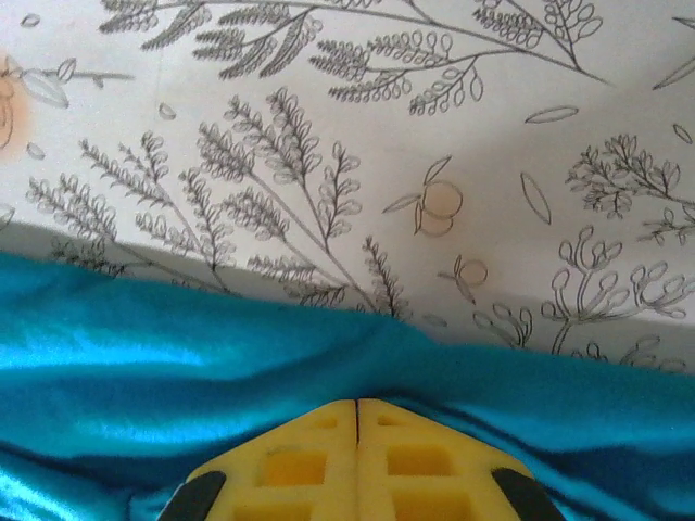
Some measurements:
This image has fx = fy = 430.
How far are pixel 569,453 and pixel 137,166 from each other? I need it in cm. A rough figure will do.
Just about 13 centimetres.

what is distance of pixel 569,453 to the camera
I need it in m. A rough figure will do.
Close to 0.10 metres.

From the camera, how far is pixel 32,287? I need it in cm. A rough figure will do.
Maybe 11 centimetres.

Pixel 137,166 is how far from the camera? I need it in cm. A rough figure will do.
Estimated at 11 centimetres.

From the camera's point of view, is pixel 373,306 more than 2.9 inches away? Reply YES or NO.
YES.

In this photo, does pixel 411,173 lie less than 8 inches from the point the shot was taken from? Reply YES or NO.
YES.

